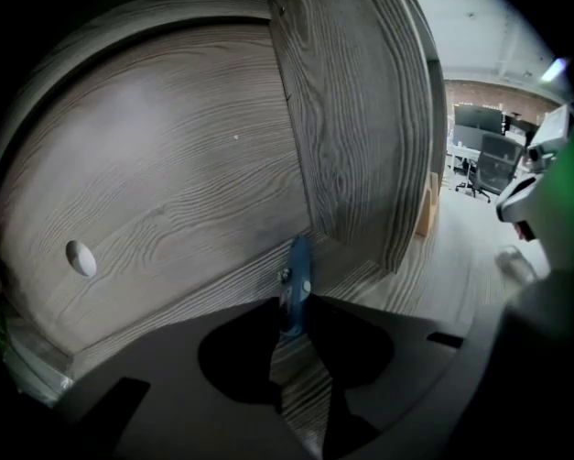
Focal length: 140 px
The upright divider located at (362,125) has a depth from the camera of 3.1 inches.
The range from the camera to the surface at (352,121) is 3.3 inches.
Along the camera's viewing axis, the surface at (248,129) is 4.6 inches out.
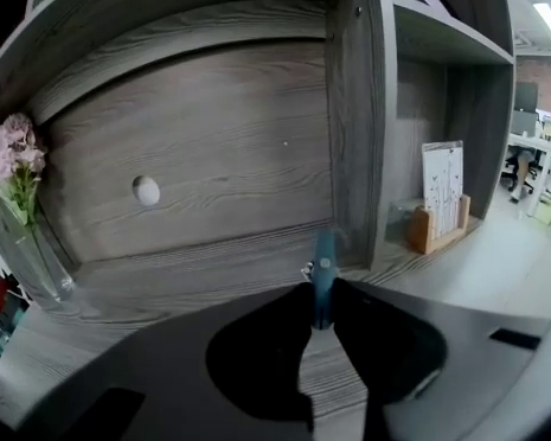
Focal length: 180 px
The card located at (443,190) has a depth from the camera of 6.6 inches.
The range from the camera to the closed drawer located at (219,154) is 9.6 inches.
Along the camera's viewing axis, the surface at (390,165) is 4.9 inches out.
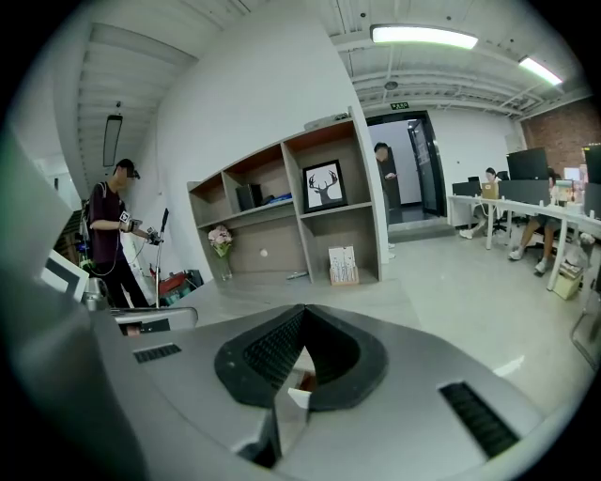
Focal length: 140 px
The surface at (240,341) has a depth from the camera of 2.2 inches.
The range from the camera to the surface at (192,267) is 46.1 inches.
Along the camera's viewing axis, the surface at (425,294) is 42.2 inches out.
